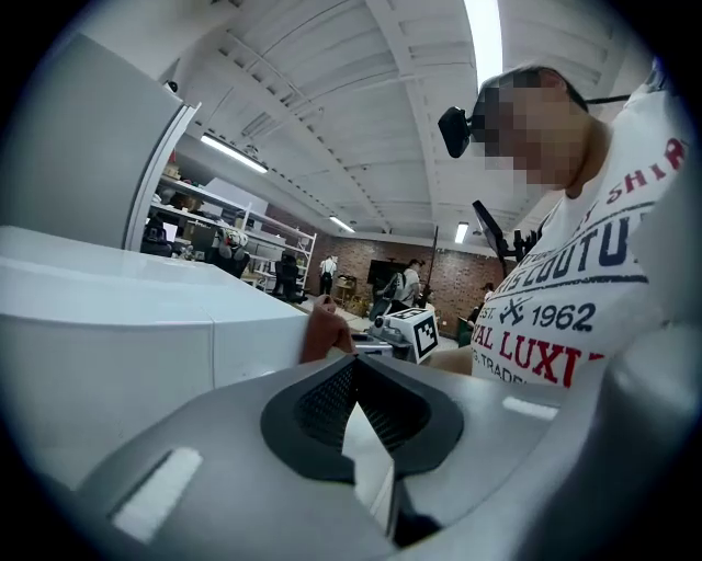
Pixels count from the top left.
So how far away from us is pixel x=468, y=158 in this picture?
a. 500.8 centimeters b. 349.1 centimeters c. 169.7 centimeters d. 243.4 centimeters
c

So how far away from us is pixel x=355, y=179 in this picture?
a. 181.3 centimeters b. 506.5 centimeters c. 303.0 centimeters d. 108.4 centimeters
c

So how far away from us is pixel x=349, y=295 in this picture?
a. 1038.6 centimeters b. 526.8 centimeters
b

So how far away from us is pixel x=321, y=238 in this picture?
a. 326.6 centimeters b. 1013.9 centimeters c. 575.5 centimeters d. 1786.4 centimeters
c

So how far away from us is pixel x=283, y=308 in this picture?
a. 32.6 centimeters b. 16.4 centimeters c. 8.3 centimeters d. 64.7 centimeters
b

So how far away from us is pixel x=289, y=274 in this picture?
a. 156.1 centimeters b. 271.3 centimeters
b

